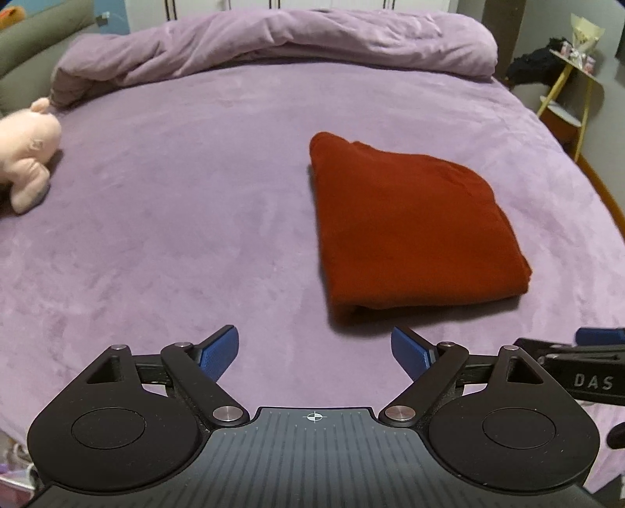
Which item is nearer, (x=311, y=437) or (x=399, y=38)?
(x=311, y=437)

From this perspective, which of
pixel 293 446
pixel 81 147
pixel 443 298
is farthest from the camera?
pixel 81 147

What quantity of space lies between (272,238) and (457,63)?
841mm

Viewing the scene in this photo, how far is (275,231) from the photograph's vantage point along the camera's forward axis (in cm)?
33.4

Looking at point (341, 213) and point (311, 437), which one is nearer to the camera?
point (311, 437)

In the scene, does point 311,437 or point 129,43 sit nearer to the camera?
point 311,437

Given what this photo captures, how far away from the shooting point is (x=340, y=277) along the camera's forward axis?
0.25 metres

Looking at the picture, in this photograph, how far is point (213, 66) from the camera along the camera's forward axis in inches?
28.49

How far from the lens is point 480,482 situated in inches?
1.42

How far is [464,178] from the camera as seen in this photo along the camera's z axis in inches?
13.31

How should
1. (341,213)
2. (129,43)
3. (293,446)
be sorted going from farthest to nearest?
(129,43) > (341,213) > (293,446)

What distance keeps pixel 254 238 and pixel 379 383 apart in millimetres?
204

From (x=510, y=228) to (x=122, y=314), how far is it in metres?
0.46

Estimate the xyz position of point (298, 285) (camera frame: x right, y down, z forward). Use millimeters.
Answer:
(-15, 25, 291)

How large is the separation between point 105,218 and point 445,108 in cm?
69.8

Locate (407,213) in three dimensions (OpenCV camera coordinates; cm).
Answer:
(9.4, -4.6, 28.3)

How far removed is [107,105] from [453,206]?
0.95 meters

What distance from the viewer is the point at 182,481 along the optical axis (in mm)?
39

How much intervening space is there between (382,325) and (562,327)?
0.755ft

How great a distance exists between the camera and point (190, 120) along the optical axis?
51.1cm

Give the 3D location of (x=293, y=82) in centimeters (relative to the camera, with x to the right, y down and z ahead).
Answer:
(-5.0, -42.9, 61.6)

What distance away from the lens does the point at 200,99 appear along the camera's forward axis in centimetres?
57.7

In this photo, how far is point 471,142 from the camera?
46.8 centimetres
